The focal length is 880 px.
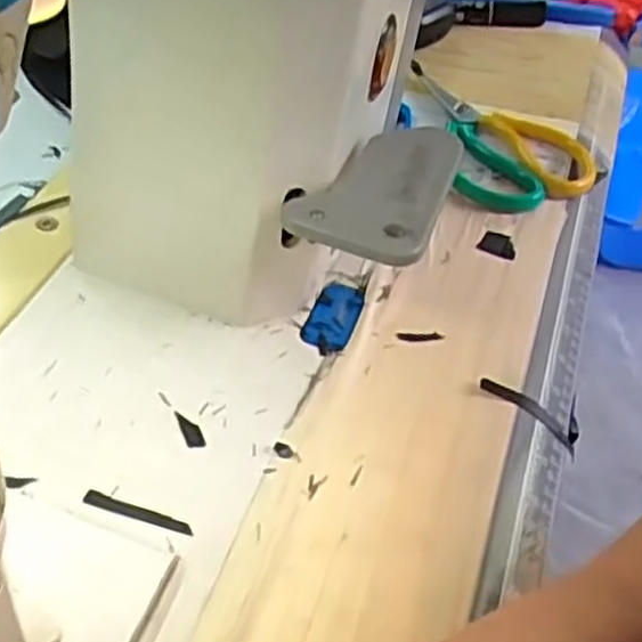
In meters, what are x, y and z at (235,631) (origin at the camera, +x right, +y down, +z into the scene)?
(-0.035, 0.126, 0.360)

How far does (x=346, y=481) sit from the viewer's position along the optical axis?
418 millimetres

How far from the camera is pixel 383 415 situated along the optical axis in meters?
0.449

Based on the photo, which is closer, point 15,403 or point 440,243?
point 15,403

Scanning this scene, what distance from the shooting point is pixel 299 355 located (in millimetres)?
472

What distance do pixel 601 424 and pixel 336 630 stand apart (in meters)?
1.079

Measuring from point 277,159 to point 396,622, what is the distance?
8.62 inches

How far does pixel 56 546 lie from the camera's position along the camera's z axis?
1.240ft

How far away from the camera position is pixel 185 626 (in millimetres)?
359

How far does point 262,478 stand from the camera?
0.416m

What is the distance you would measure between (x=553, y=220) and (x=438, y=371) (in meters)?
0.158

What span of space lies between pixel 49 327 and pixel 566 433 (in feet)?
0.905

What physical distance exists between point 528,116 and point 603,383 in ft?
2.856

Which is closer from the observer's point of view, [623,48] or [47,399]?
[47,399]

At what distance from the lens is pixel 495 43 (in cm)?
73.4

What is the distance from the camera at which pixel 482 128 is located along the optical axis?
621 millimetres

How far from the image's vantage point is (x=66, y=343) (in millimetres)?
450

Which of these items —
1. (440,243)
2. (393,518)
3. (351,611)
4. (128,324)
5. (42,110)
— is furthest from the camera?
(42,110)

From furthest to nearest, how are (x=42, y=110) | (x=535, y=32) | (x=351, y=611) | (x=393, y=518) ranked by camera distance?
(x=535, y=32) > (x=42, y=110) > (x=393, y=518) > (x=351, y=611)

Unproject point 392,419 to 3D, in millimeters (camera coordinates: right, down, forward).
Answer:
(36, 50, 448)

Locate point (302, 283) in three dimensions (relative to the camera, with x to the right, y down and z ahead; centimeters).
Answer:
(-1.0, -2.1, 48.2)

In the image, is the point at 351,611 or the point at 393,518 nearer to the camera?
the point at 351,611

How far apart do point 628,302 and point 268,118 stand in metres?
1.275
